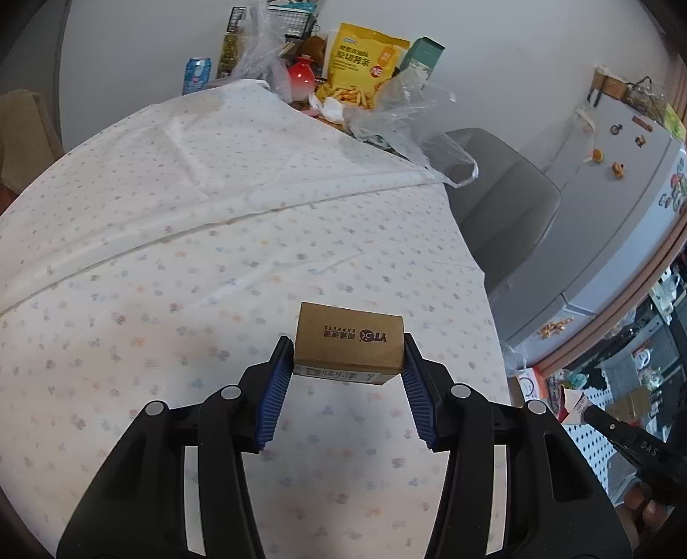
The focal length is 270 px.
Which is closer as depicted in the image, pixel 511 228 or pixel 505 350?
pixel 511 228

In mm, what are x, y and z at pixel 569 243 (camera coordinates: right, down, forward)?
(897, -139, 780)

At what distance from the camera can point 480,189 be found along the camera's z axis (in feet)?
2.244

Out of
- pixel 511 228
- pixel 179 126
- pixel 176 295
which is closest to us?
pixel 176 295

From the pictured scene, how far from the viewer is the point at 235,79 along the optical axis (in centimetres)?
44.8

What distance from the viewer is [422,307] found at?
10.34 inches

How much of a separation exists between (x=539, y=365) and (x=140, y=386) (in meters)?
1.681

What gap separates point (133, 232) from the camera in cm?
17.5

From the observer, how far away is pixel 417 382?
8.9cm

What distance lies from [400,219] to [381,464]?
0.982 feet

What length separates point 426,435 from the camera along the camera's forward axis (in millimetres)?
71

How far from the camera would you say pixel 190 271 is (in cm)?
19.8

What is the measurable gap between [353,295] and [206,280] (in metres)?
0.130

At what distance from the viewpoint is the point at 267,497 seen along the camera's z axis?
0.115 metres

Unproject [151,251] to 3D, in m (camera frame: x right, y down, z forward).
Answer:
(-0.171, -0.024, 0.193)

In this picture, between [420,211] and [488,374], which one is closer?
[488,374]

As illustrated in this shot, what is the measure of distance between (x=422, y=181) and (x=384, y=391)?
1.324 feet

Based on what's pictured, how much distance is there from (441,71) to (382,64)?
33.9 cm

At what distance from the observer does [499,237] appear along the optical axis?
2.002 feet

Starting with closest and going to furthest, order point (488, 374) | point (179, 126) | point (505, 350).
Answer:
point (488, 374) < point (179, 126) < point (505, 350)

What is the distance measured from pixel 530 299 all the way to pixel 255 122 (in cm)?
117.6

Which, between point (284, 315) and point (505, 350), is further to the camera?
point (505, 350)

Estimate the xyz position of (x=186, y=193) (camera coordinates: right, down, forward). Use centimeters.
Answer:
(-17.4, -9.4, 24.9)
